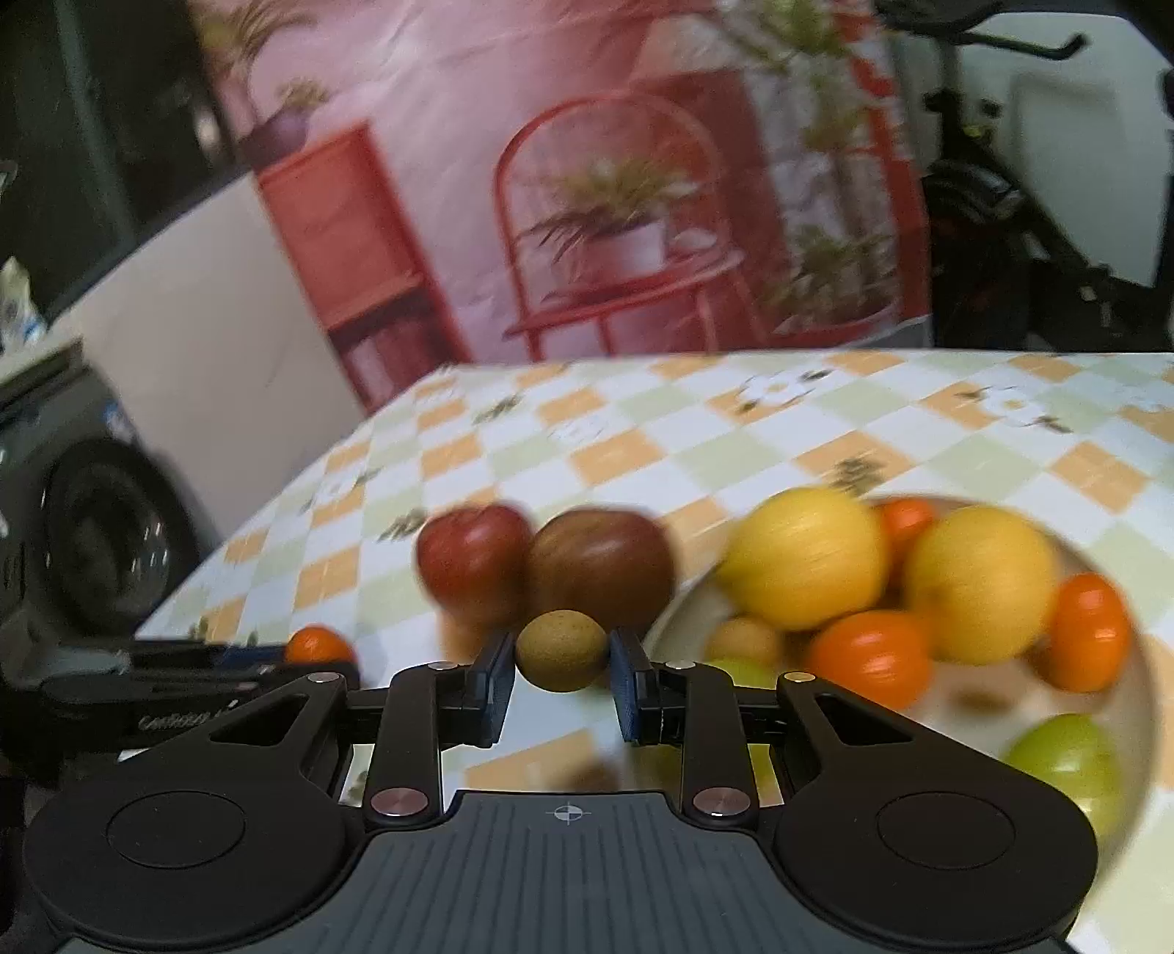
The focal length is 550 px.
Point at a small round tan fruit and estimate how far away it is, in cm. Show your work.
Location: (561, 649)
Edges: (562, 610), (562, 693)
Size in the image = 693 - 610 = 83 px
Actual size ≈ 2.1 cm
Depth = focal length × actual size / size in the image = 550 × 2.1 / 83 = 13.9 cm
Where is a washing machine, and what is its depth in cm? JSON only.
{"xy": [95, 528], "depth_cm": 91.4}
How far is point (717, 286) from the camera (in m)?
0.923
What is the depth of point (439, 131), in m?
0.691
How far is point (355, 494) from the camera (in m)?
0.464
